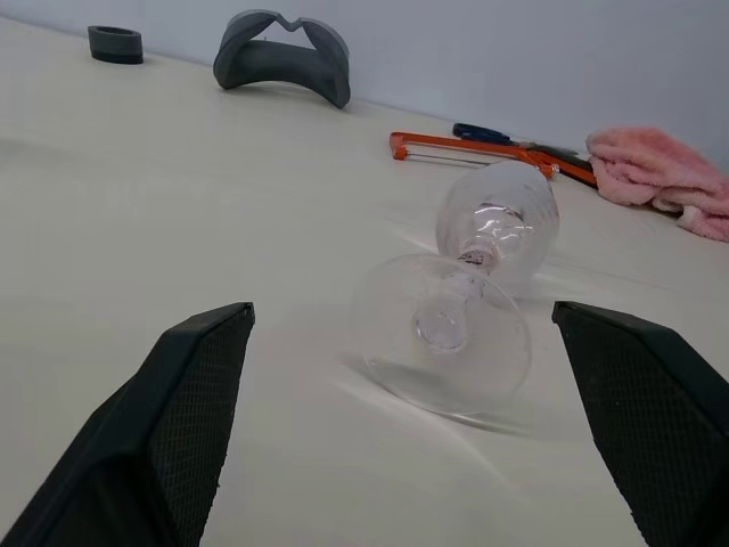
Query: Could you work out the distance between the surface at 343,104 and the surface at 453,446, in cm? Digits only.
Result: 51.9
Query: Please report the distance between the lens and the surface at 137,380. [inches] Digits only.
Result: 2.6
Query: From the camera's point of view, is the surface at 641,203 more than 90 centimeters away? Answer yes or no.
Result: no
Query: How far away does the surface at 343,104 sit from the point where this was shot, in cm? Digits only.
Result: 60.0
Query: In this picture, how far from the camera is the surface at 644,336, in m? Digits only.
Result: 0.074
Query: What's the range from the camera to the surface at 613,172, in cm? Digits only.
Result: 50.4
